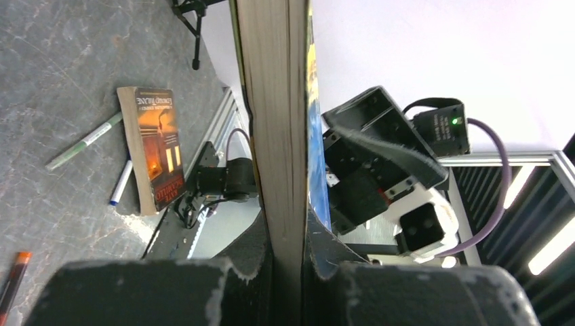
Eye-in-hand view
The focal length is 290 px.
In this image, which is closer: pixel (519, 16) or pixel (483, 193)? pixel (519, 16)
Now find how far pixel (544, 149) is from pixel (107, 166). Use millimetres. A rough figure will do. 1076
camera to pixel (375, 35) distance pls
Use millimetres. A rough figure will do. 671
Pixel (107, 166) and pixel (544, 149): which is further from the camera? pixel (544, 149)
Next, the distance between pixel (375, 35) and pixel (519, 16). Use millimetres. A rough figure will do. 287
